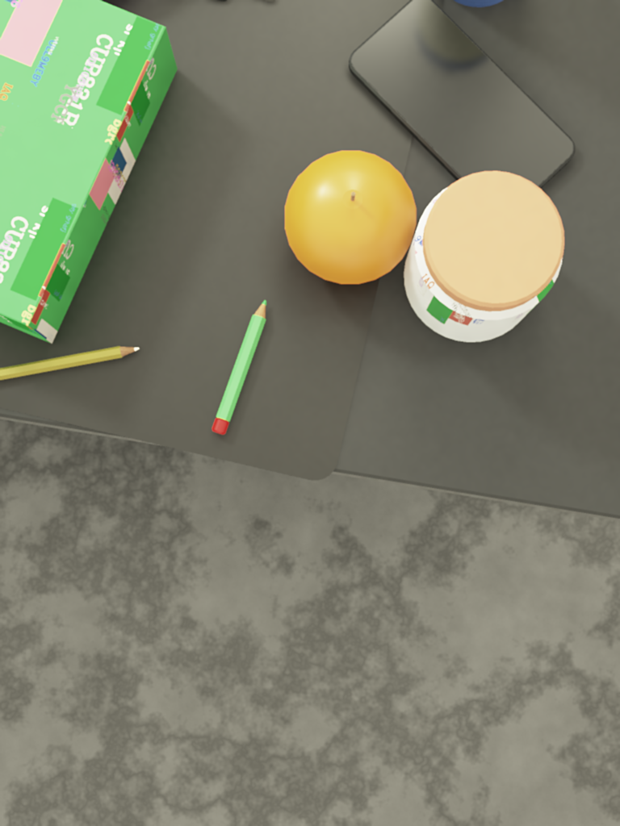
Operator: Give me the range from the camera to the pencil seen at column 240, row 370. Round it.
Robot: By my estimate, the pencil seen at column 240, row 370 is 0.7 m from the camera.
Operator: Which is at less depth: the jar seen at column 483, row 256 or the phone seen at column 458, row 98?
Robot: Depth-wise, of the jar seen at column 483, row 256 and the phone seen at column 458, row 98, the nearer is the jar.
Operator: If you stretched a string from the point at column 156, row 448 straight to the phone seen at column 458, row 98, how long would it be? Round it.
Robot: Measured point to point, the point at column 156, row 448 and the phone seen at column 458, row 98 are 0.7 m apart.
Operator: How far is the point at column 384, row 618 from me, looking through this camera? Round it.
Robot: The point at column 384, row 618 appears at a camera distance of 1.3 m.
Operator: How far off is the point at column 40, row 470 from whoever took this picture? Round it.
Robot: The point at column 40, row 470 is at a depth of 1.3 m.
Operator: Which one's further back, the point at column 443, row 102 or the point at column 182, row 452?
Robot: Of the point at column 443, row 102 and the point at column 182, row 452, the one sitting further away is the point at column 182, row 452.
